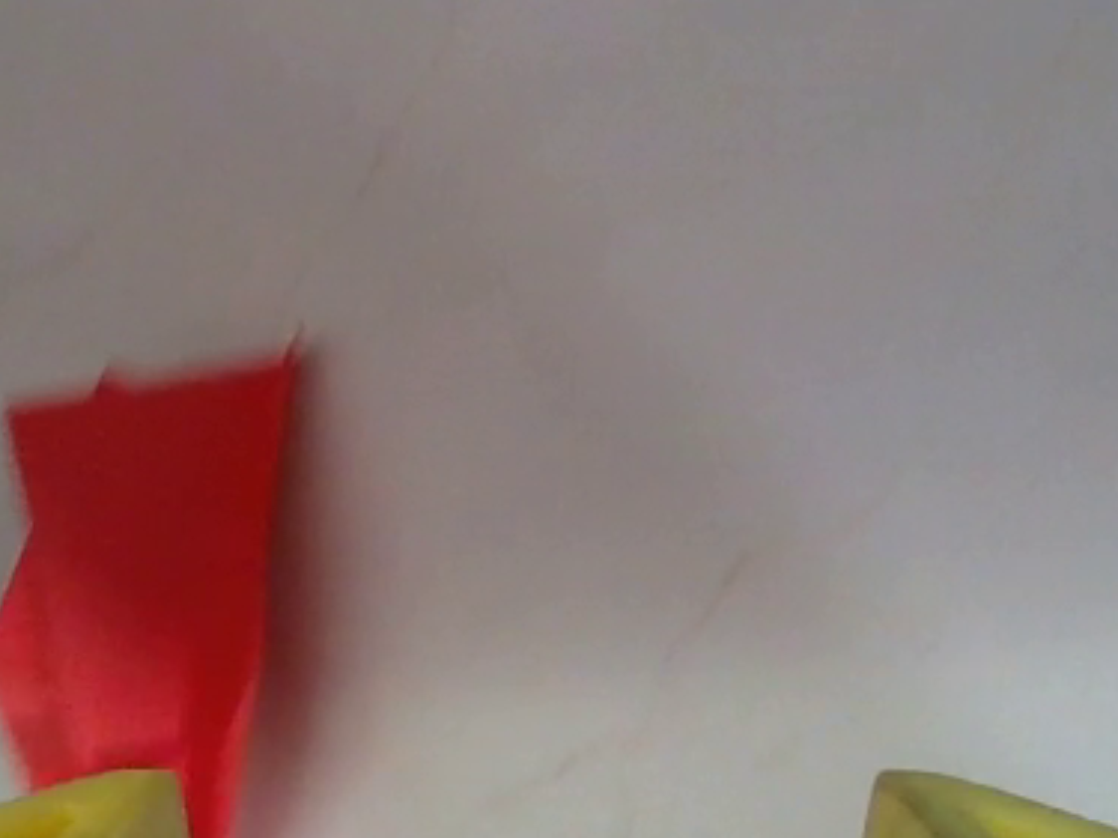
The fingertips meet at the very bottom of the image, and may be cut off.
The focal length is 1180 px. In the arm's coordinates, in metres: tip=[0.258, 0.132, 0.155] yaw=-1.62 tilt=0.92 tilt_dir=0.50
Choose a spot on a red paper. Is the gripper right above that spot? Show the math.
Red paper: at (120, 654)
Spot straight below the gripper: (991, 789)
Gap right in the picture ≈ -0.197 m
Gap up in the picture ≈ 0.029 m
Picture right, in the arm's axes = (cos(yaw), sin(yaw)) = (cos(-1.62), sin(-1.62)) = (-0.049, -0.999)
Picture up, in the arm's axes = (-sin(yaw), cos(yaw)) = (0.999, -0.049)
Move = gap right · picture right + gap up · picture up = -0.197 · (-0.049, -0.999) + 0.029 · (0.999, -0.049) = (0.039, 0.195) m
New position = tip + move = (0.258, 0.132) + (0.039, 0.195) = (0.297, 0.327) m
Length of the move = √(0.039² + 0.195²) = 0.199 m
Lined up (within 0.02 m)? 0.199 ≥ 0.02, so no
